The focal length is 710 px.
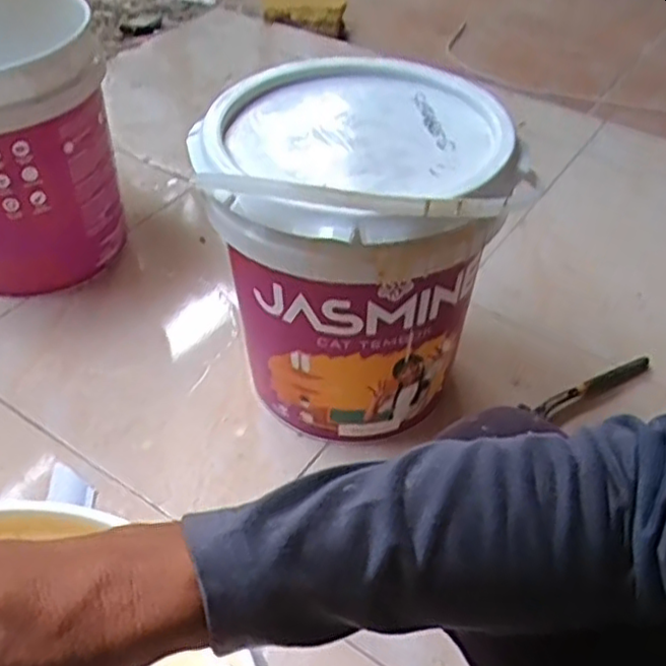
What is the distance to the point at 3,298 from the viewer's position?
1010 mm

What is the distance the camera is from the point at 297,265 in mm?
618

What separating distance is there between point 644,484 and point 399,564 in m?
0.11

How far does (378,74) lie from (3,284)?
595 mm

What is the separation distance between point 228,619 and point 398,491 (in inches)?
3.27

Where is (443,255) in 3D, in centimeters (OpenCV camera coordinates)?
(9.6, -6.7, 61.7)

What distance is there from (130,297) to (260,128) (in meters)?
0.41

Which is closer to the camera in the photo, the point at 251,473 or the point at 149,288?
the point at 251,473

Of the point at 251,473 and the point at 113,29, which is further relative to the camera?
the point at 113,29

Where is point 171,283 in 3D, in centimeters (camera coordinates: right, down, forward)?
(-24.1, -7.3, 105.7)

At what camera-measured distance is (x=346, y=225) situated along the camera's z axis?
0.58m

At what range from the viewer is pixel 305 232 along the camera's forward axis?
60.5 centimetres

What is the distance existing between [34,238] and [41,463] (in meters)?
0.32

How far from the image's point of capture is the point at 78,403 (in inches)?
34.30

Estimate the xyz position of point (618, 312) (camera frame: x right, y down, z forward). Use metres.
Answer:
(0.353, -0.026, 0.879)

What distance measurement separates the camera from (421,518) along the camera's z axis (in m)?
0.27

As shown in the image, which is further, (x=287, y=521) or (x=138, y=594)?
(x=287, y=521)

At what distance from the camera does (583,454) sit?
30.5 centimetres

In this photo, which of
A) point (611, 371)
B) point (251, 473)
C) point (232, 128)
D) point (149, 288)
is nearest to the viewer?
point (232, 128)

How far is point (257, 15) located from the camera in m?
1.86

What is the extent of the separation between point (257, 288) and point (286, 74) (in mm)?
239

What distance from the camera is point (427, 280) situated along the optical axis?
0.65 metres

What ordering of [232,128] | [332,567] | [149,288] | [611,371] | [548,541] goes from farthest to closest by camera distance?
[149,288] > [611,371] > [232,128] > [548,541] > [332,567]
